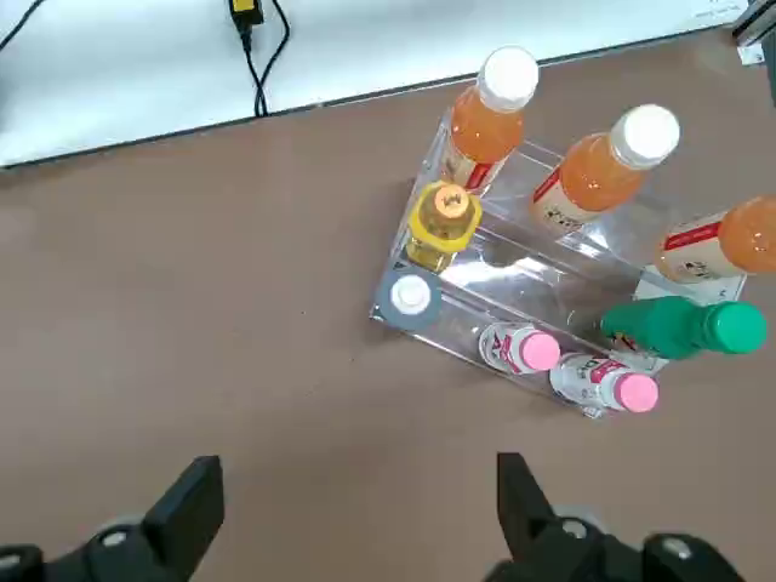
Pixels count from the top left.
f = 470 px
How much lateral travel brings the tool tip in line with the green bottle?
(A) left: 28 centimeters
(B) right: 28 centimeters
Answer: B
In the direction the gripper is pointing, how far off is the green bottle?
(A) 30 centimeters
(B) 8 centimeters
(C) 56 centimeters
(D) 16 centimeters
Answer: A
